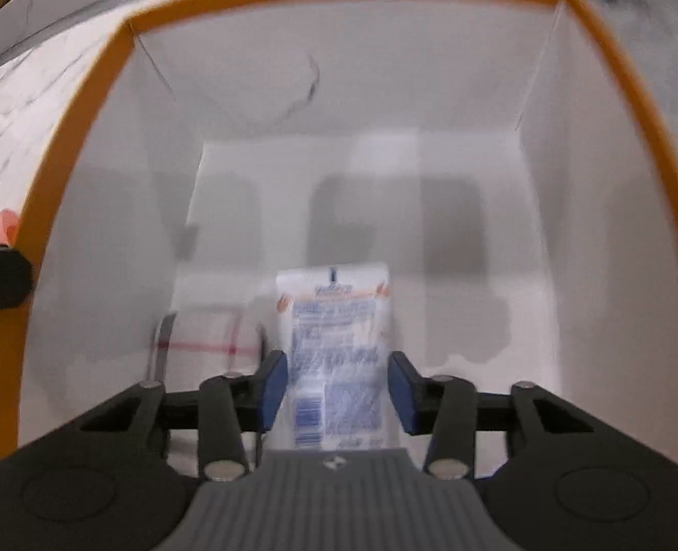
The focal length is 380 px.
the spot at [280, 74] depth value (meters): 0.183
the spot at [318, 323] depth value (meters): 0.194
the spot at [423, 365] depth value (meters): 0.181
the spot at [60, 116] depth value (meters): 0.298
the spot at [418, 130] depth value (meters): 0.224
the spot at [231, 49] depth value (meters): 0.164
